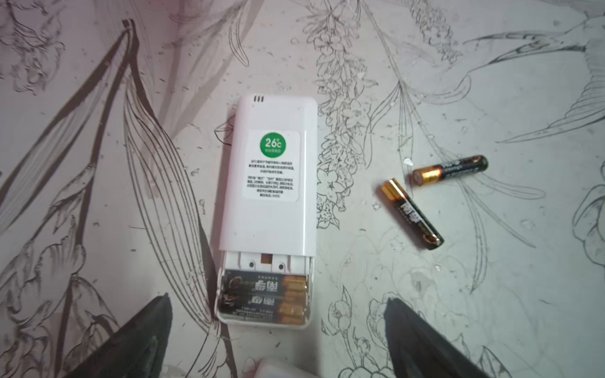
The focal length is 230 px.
Comparing how far the spot at pixel (x=491, y=64) and the spot at pixel (x=386, y=278) are from the camera, the nearer is the spot at pixel (x=386, y=278).
Measured from the camera, the spot at pixel (x=375, y=301) is 14.2 centimeters away.
The distance from the camera to the spot at pixel (x=349, y=78) is 17.8 centimeters.
The spot at pixel (x=83, y=212) has a depth from the camera of 13.8 centimeters.
The distance of the spot at pixel (x=436, y=23) from the spot at pixel (x=349, y=78) is about 8.8 centimeters.
Measured in 3D, the distance from the spot at pixel (x=83, y=212) to the spot at pixel (x=386, y=278) is 19.3 centimeters.
The spot at pixel (x=533, y=22) appears at a camera distance of 20.3 centimeters.
